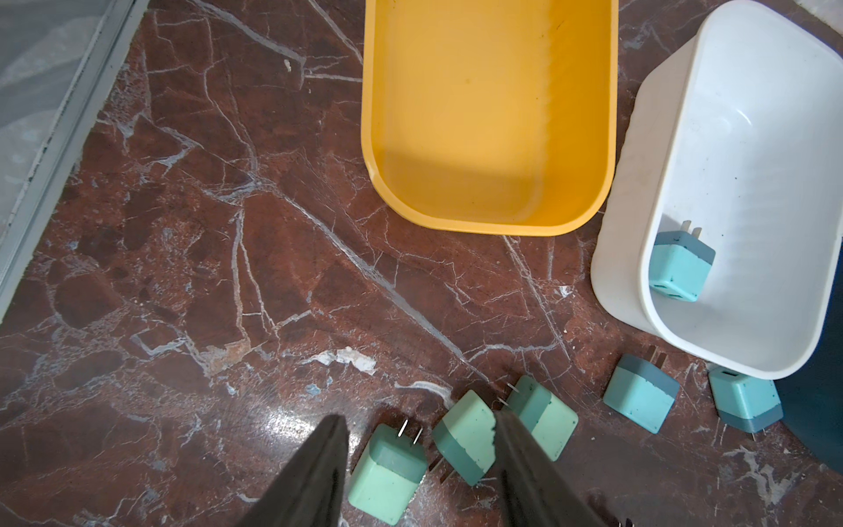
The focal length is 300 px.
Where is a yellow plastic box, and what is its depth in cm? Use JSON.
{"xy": [490, 79], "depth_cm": 24.5}
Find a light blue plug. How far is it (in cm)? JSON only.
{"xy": [747, 401], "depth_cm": 25.7}
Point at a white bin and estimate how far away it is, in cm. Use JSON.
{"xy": [733, 152], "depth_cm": 28.8}
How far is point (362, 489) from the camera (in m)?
0.20
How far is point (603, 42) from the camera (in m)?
0.20
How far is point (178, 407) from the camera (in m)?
0.20
